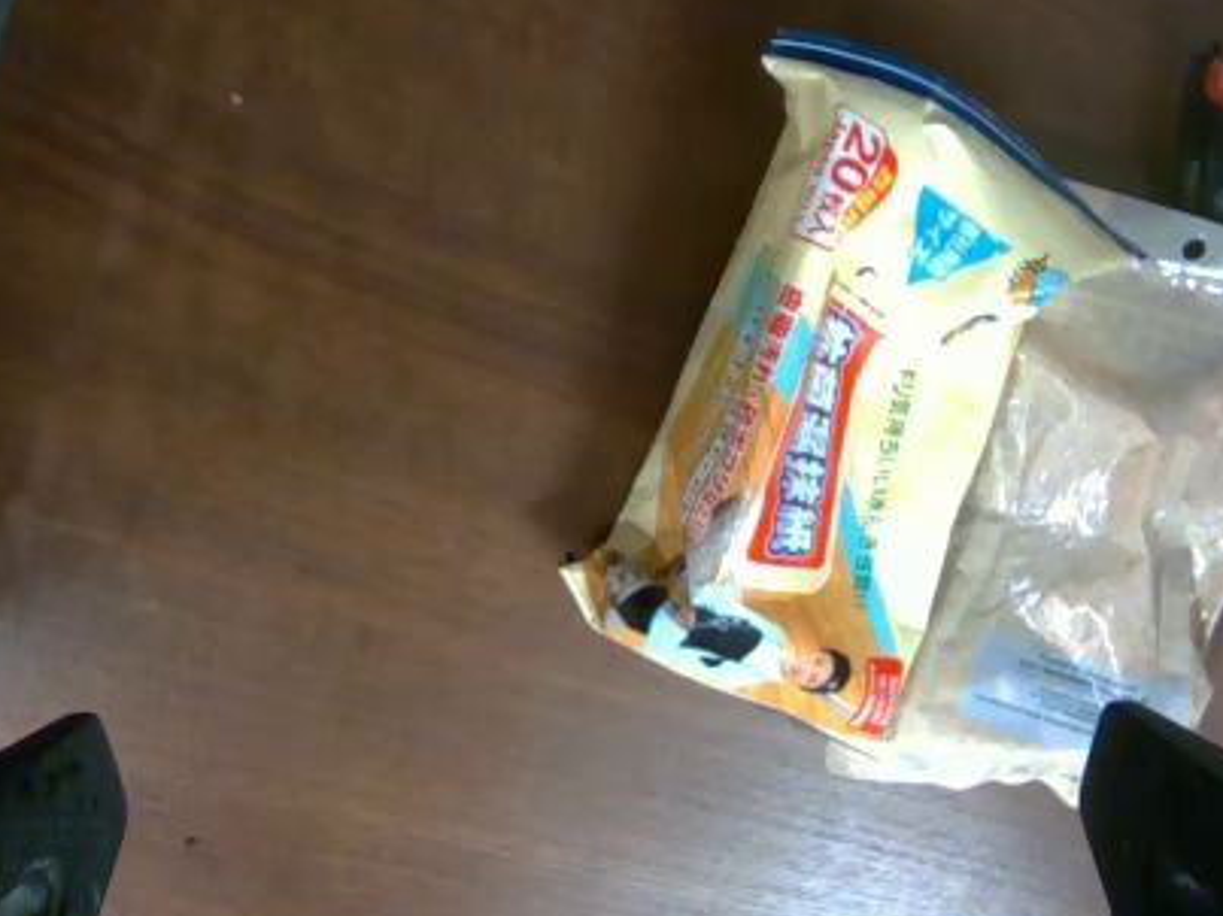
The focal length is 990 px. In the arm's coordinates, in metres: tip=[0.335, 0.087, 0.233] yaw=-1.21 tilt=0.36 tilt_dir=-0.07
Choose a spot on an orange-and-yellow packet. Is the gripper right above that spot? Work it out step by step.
Orange-and-yellow packet: pixel (760, 580)
Spot straight below the gripper: (496, 421)
Gap right in the image ≈ 0.077 m
Gap up in the image ≈ -0.042 m
Image right, in the arm's axes = (cos(yaw), sin(yaw)) = (cos(-1.21), sin(-1.21)) = (0.353, -0.936)
Image up, in the arm's axes = (-sin(yaw), cos(yaw)) = (0.936, 0.353)
Move = gap right × image right + gap up × image up = 0.077 × (0.353, -0.936) + (-0.042) × (0.936, 0.353) = (-0.012, -0.087) m
New position = tip + move = (0.335, 0.087) + (-0.012, -0.087) = (0.323, 0.000) m
Length of the move = √((-0.012)² + (-0.087)²) = 0.088 m
Lined up (within 0.02 m)? 0.088 ≥ 0.02, so no
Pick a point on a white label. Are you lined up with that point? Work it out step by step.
White label: pixel (1042, 693)
Spot straight below the gripper: (496, 421)
Gap right in the image ≈ 0.193 m
Gap up in the image ≈ -0.095 m
Image right, in the arm's axes = (cos(yaw), sin(yaw)) = (cos(-1.21), sin(-1.21)) = (0.353, -0.936)
Image up, in the arm's axes = (-sin(yaw), cos(yaw)) = (0.936, 0.353)
Move = gap right × image right + gap up × image up = 0.193 × (0.353, -0.936) + (-0.095) × (0.936, 0.353) = (-0.021, -0.214) m
New position = tip + move = (0.335, 0.087) + (-0.021, -0.214) = (0.314, -0.127) m
Length of the move = √((-0.021)² + (-0.214)²) = 0.215 m
Lined up (within 0.02 m)? 0.215 ≥ 0.02, so no
